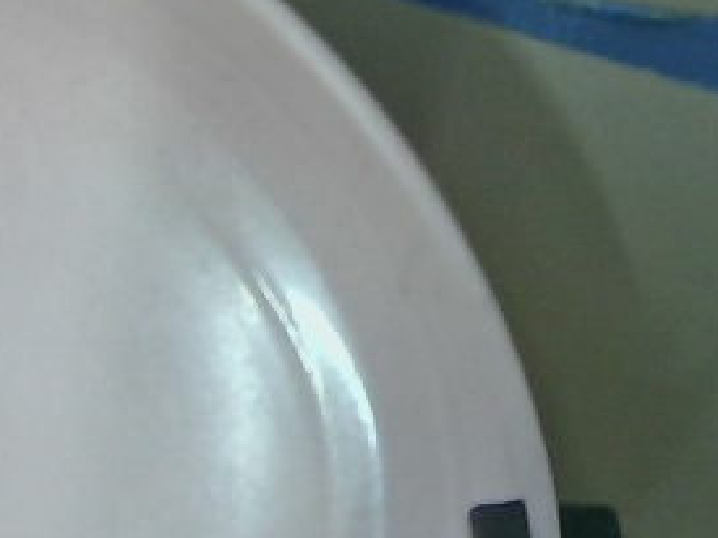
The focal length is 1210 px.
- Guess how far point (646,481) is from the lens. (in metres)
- That's 0.173 m.
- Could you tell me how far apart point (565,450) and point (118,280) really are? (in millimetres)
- I'd say 68 mm.
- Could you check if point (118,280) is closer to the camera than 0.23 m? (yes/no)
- Yes
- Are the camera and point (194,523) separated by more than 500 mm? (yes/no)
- No
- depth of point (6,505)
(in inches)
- Roughly 7.5 in from the viewpoint.
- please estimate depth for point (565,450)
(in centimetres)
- The camera is 17.5 cm from point (565,450).
